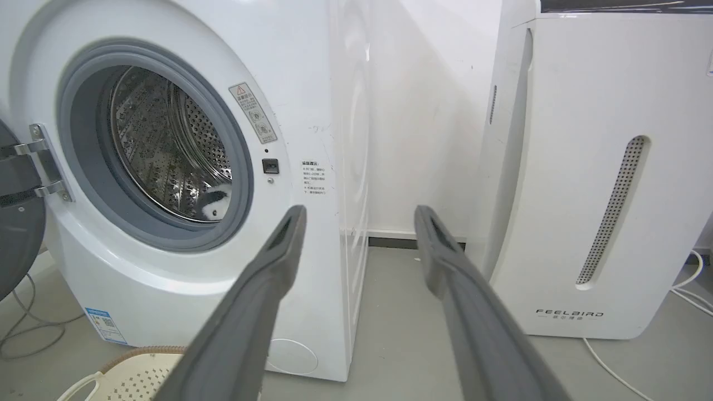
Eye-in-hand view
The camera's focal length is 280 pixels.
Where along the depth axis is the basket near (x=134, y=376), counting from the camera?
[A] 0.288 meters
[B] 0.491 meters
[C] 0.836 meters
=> B
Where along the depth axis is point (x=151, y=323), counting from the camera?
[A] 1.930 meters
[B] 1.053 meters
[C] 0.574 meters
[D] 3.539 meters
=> C
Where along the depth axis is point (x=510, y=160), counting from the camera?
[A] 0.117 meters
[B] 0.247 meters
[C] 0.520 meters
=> C
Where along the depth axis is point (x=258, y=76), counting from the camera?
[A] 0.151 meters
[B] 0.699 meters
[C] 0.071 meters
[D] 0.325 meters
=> D
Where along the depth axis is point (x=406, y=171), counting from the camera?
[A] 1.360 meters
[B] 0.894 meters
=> B
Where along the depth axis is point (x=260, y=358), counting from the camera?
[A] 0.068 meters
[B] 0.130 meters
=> A
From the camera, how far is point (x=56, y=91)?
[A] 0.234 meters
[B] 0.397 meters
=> B
